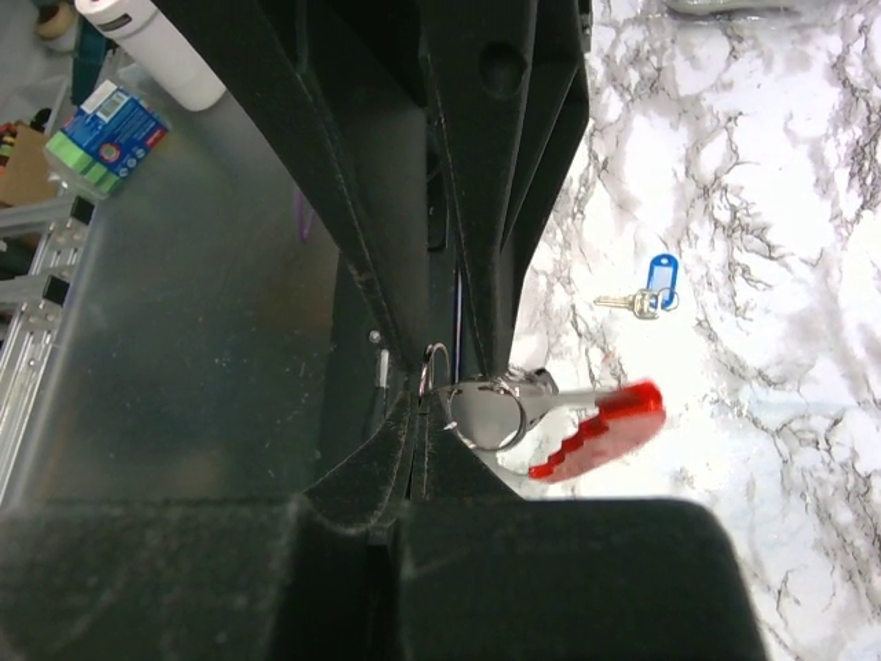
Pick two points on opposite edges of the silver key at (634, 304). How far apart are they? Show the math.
Real size ~ 5.0 cm
Endpoints: (595, 304), (658, 304)
Size in pixels = 658 - 595 = 63 px
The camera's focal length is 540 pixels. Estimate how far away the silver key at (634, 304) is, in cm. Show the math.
Depth = focal length * real size / size in pixels = 540 * 5.0 / 63 = 42.9 cm
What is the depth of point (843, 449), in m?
0.365
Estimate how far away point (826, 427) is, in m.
0.372
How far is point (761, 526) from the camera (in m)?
0.363
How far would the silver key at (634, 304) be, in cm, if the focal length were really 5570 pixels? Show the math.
Depth = focal length * real size / size in pixels = 5570 * 5.0 / 63 = 442.1 cm
